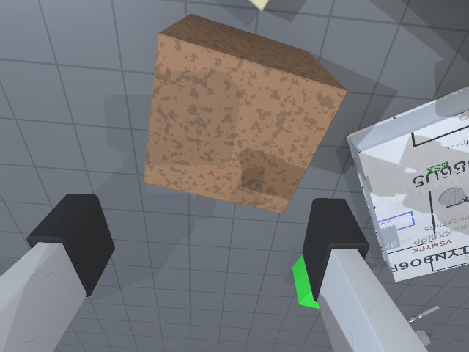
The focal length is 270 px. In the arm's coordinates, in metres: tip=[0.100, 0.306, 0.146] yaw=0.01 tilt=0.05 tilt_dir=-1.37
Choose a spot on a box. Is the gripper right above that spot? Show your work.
Box: pixel (235, 114)
Going straight down, the gripper lands at: (219, 132)
Error right in the picture ≈ 0.008 m
Error up in the picture ≈ 0.010 m
Picture right, in the arm's axes = (cos(yaw), sin(yaw)) = (cos(0.01), sin(0.01)) = (1.000, 0.010)
Picture up, in the arm's axes = (-sin(yaw), cos(yaw)) = (-0.010, 1.000)
Move = error right × picture right + error up × picture up = 0.008 × (1.000, 0.010) + 0.010 × (-0.010, 1.000) = (0.008, 0.010) m
Target = tip + move = (0.100, 0.306) + (0.008, 0.010) = (0.108, 0.316) m
Length of the move = √(0.008² + 0.010²) = 0.013 m
Lined up (within 0.02 m)? 0.013 < 0.02, so yes
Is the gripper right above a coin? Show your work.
Coin: pixel (451, 196)
Going straight down, the gripper lands at: (219, 132)
Error right in the picture ≈ 0.198 m
Error up in the picture ≈ -0.089 m
Picture right, in the arm's axes = (cos(yaw), sin(yaw)) = (cos(0.01), sin(0.01)) = (1.000, 0.010)
Picture up, in the arm's axes = (-sin(yaw), cos(yaw)) = (-0.010, 1.000)
Move = error right × picture right + error up × picture up = 0.198 × (1.000, 0.010) + (-0.089) × (-0.010, 1.000) = (0.199, -0.087) m
Target = tip + move = (0.100, 0.306) + (0.199, -0.087) = (0.299, 0.219) m
Length of the move = √(0.199² + (-0.087)²) = 0.217 m
Lined up (within 0.02 m)? 0.217 ≥ 0.02, so no
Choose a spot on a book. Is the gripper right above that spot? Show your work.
Book: pixel (415, 183)
Going straight down, the gripper lands at: (219, 132)
Error right in the picture ≈ 0.163 m
Error up in the picture ≈ -0.077 m
Picture right, in the arm's axes = (cos(yaw), sin(yaw)) = (cos(0.01), sin(0.01)) = (1.000, 0.010)
Picture up, in the arm's axes = (-sin(yaw), cos(yaw)) = (-0.010, 1.000)
Move = error right × picture right + error up × picture up = 0.163 × (1.000, 0.010) + (-0.077) × (-0.010, 1.000) = (0.164, -0.075) m
Target = tip + move = (0.100, 0.306) + (0.164, -0.075) = (0.264, 0.231) m
Length of the move = √(0.164² + (-0.075)²) = 0.180 m
Lined up (within 0.02 m)? 0.180 ≥ 0.02, so no
